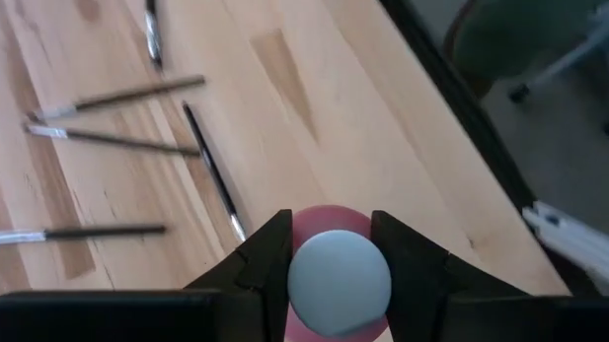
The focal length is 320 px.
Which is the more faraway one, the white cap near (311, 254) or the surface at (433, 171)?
the surface at (433, 171)
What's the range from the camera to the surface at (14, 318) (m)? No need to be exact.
~0.03 meters
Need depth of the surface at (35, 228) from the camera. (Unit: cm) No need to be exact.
~23 centimeters
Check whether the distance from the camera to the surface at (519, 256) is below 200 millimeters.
no
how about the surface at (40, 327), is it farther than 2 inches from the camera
no
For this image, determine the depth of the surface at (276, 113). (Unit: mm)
~274 millimeters
